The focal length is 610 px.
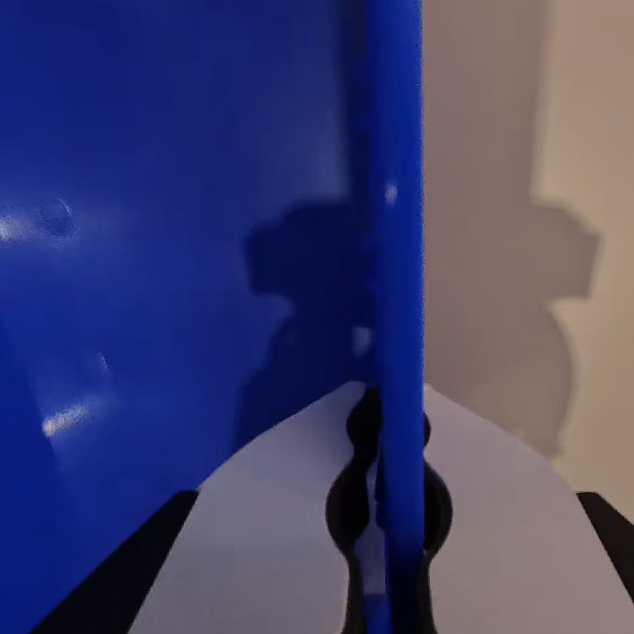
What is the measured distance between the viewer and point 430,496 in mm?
98

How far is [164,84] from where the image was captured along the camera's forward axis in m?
0.17

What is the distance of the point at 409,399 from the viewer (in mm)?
83

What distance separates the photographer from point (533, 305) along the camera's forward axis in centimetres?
17.0

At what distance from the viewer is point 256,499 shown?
0.09m

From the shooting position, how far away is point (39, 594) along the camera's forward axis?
9.28 inches

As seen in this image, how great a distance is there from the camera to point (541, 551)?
7.7cm
